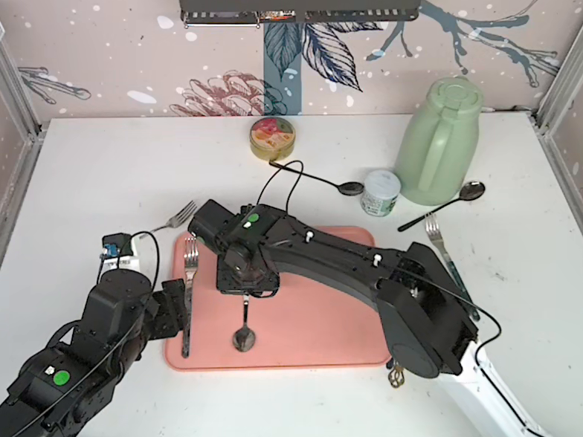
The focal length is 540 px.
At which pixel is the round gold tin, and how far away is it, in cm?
(271, 140), 115.8 cm
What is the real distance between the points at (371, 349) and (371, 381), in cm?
4.9
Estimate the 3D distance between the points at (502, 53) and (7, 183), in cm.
112.4
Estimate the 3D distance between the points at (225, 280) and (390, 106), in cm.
62.0
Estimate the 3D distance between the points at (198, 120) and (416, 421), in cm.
76.4
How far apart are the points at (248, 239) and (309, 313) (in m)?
0.287
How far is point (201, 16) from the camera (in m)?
0.907
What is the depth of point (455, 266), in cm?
99.3
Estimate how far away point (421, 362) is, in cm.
59.0
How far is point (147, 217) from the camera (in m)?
1.069
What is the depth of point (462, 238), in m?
1.036
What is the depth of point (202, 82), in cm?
121.7
